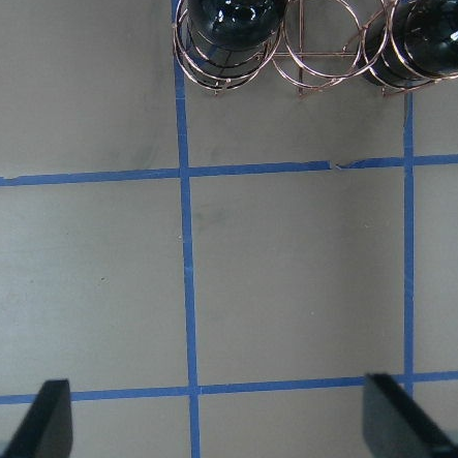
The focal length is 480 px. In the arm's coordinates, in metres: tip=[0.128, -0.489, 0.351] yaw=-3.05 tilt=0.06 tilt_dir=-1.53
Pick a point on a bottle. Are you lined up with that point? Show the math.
Bottle: pixel (450, 29)
Where the gripper would land: (189, 252)
Offset right in the picture ≈ 0.183 m
Offset up in the picture ≈ 0.177 m
Picture right, in the arm's axes = (cos(yaw), sin(yaw)) = (cos(-3.05), sin(-3.05)) = (-0.996, -0.091)
Picture up, in the arm's axes = (-sin(yaw), cos(yaw)) = (0.091, -0.996)
Move = offset right * picture right + offset up * picture up = 0.183 * (-0.996, -0.091) + 0.177 * (0.091, -0.996) = (-0.166, -0.193) m
Goal = tip + move = (0.128, -0.489) + (-0.166, -0.193) = (-0.038, -0.682) m
Distance to move = sqrt((-0.166)^2 + (-0.193)^2) = 0.255 m
Lined up (within 0.02 m)? 0.255 >= 0.02, so no
